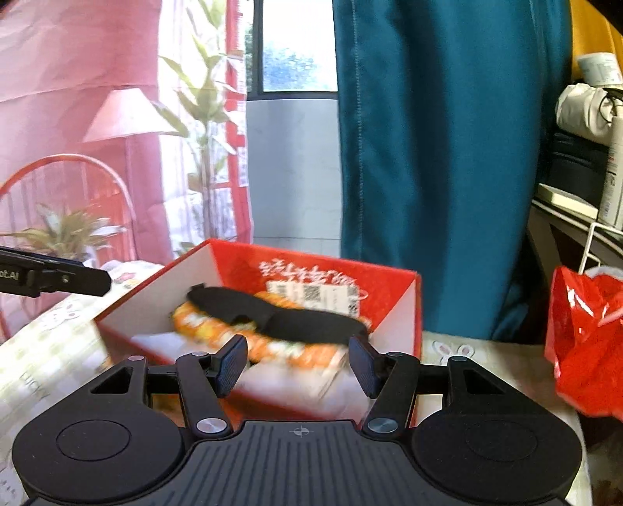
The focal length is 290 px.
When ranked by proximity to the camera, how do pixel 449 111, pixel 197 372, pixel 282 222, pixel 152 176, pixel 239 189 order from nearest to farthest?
pixel 197 372
pixel 449 111
pixel 152 176
pixel 239 189
pixel 282 222

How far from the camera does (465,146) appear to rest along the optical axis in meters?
0.28

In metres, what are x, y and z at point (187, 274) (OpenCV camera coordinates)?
(-0.149, 0.004, 0.373)

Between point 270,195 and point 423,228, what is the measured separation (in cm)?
173.1

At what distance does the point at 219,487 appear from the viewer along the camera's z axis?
0.04m

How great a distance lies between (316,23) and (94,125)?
71.94 inches

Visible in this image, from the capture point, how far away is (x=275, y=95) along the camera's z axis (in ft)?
5.65

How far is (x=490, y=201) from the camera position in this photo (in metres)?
0.30

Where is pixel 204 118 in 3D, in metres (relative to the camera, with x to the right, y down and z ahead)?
(-0.278, -0.457, 0.748)

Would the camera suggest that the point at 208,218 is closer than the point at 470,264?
No

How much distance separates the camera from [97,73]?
15.82 inches

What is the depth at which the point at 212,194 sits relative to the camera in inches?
34.40

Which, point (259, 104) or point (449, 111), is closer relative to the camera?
point (449, 111)

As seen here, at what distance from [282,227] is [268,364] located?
189.9 cm

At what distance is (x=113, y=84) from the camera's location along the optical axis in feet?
1.48

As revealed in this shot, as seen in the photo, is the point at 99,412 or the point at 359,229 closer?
the point at 99,412

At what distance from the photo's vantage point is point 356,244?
43.6 centimetres

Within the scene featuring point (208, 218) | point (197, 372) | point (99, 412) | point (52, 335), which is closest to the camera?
point (99, 412)

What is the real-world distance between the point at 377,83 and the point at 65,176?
59.3 cm

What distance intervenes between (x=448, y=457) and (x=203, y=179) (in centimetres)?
90.3

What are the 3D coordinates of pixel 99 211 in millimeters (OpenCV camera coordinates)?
(-447, -137, 533)

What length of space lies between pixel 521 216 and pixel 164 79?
81.3 cm

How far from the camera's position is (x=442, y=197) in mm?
339
